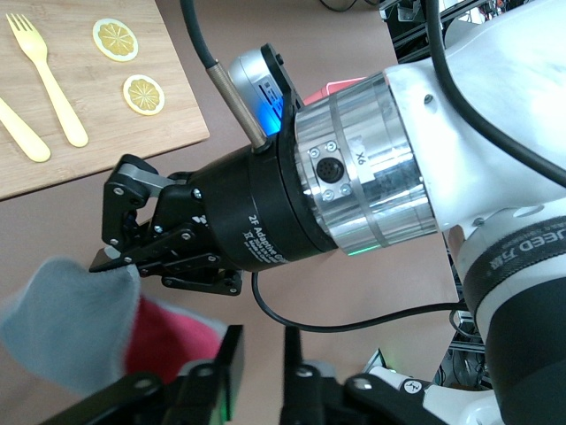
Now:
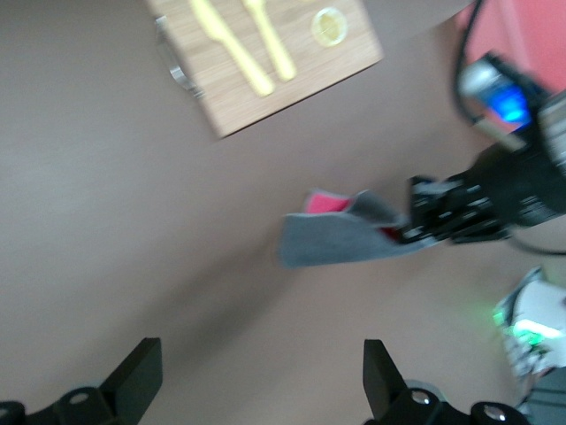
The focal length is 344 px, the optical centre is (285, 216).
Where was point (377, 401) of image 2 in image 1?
on the gripper
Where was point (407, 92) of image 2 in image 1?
hidden
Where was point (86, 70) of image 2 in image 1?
out of view
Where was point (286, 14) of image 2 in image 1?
[83, 71]
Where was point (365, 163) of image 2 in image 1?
hidden
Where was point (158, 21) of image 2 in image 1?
out of view
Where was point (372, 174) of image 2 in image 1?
hidden
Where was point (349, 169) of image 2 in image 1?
hidden
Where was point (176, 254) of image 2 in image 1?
out of view
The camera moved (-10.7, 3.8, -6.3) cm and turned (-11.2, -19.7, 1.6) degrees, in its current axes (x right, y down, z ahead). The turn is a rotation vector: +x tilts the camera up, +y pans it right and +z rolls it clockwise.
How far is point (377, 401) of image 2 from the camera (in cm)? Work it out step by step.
In image 1: it moves with the camera, so can't triangulate
Depth ≈ 12.7 cm
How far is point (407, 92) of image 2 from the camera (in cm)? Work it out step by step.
In image 1: hidden, so can't triangulate
Depth ≈ 64.2 cm
